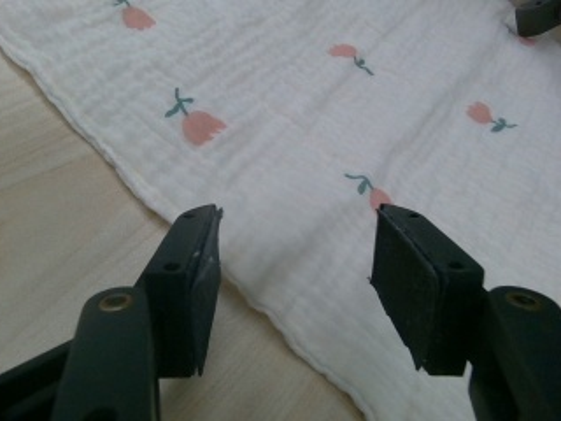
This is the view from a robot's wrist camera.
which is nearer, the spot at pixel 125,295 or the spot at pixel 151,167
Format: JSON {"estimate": "spot at pixel 125,295"}
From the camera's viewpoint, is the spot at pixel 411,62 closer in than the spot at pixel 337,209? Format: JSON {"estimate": false}
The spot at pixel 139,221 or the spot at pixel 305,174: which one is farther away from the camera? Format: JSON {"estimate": "spot at pixel 305,174"}
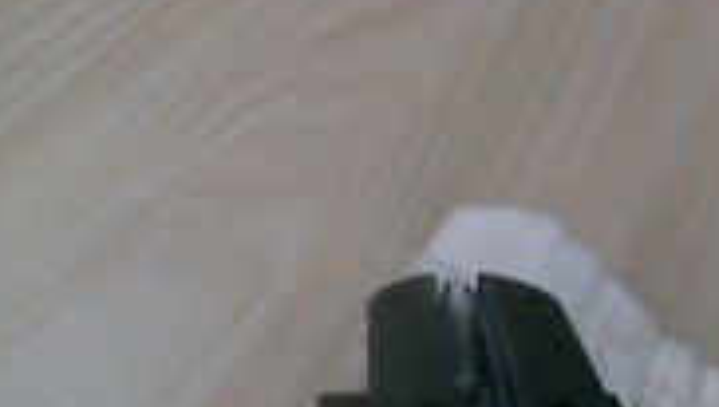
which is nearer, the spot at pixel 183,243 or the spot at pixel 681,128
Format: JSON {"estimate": "spot at pixel 183,243"}
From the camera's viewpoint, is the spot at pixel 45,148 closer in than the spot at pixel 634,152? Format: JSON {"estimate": true}
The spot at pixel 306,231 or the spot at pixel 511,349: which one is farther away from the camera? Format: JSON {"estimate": "spot at pixel 306,231"}
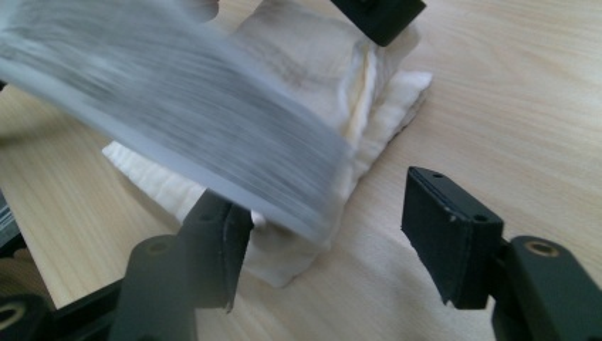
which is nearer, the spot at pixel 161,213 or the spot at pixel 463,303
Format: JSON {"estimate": "spot at pixel 463,303"}
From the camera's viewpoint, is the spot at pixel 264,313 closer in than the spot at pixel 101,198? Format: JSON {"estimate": true}
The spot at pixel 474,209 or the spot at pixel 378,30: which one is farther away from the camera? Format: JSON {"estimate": "spot at pixel 378,30"}
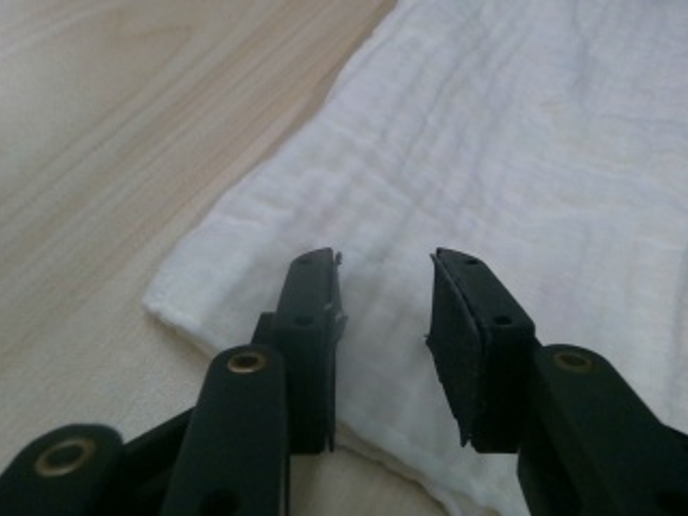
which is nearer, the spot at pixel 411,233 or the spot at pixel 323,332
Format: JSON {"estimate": "spot at pixel 323,332"}
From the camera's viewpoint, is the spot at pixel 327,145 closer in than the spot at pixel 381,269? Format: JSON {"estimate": false}
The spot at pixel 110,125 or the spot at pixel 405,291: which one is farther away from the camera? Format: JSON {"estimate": "spot at pixel 110,125"}
